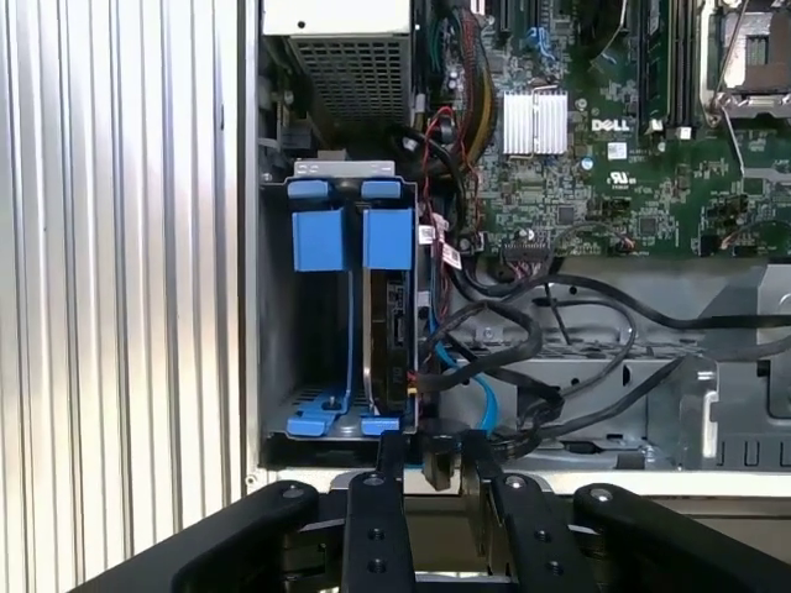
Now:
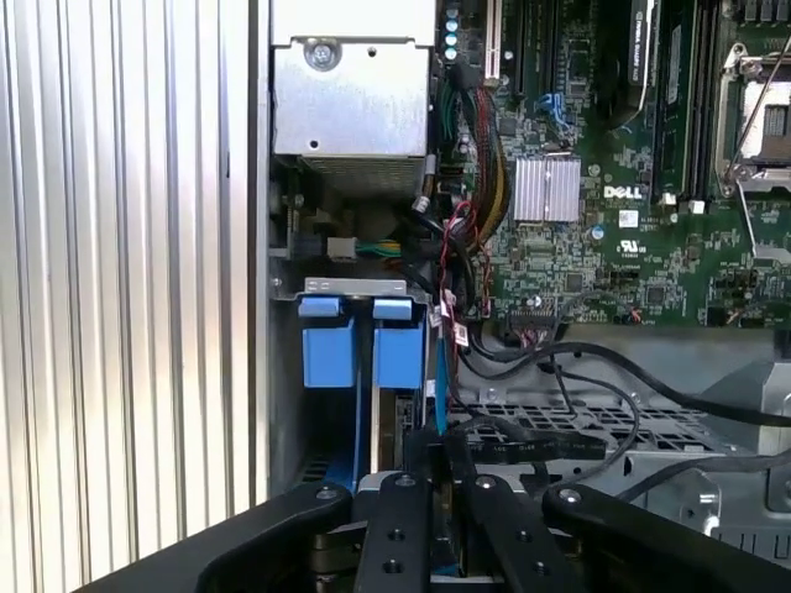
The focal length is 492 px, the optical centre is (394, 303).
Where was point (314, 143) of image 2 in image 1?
[301, 24]
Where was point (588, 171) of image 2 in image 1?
[576, 105]
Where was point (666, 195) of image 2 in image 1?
[653, 122]
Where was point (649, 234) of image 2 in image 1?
[638, 165]
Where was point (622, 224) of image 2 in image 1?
[611, 156]
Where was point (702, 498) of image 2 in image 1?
[700, 375]
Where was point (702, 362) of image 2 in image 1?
[698, 295]
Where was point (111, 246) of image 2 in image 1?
[108, 196]
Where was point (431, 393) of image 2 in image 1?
[424, 303]
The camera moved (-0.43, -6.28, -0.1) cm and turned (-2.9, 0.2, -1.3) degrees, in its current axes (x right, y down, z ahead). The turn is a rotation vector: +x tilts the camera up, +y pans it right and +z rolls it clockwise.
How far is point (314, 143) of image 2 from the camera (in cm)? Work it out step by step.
Same point in image 1: (301, 24)
Lens distortion: small
Without the rotation = (301, 24) rotated by (2.9, -0.2, 1.3) degrees = (303, -12)
Parallax in y = -12 - 143 = -155 px
Pixels from centre = -12 - 303 = -315 px
Depth = (focal length × move down - pixels from centre × move ahead) / parallax = (492 × (-6.28) - (-315) × (-0.1)) / (-155) = (-3089.76 - 31.5) / (-155) = -3121.26 / (-155) = 20.1 cm
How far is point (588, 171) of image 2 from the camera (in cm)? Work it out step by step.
Same point in image 1: (576, 105)
Lens distortion: small
Without the rotation = (576, 105) rotated by (2.9, -0.2, 1.3) degrees = (583, 80)
Parallax in y = 80 - 171 = -91 px
Pixels from centre = 80 - 303 = -223 px
Depth = (focal length × move down - pixels from centre × move ahead) / parallax = (492 × (-6.28) - (-223) × (-0.1)) / (-91) = (-3089.76 - 22.3) / (-91) = -3112.06 / (-91) = 34.2 cm
